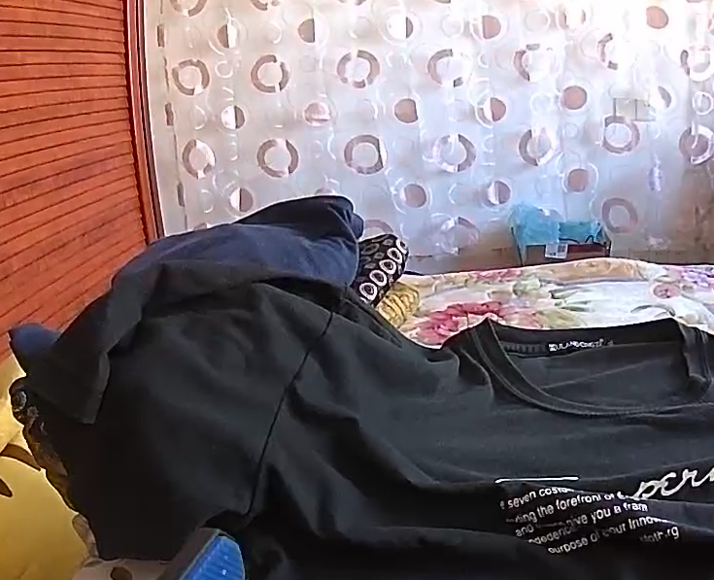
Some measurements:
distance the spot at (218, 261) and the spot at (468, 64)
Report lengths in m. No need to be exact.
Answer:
roughly 1.82 m
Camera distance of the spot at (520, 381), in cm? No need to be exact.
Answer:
I'd say 43 cm.
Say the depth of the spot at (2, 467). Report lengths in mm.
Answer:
Around 529 mm.
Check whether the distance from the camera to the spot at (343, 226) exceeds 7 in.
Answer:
yes
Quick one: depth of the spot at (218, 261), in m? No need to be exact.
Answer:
Somewhere near 0.37 m.
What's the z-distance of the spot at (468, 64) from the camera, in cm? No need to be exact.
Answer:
196 cm from the camera.
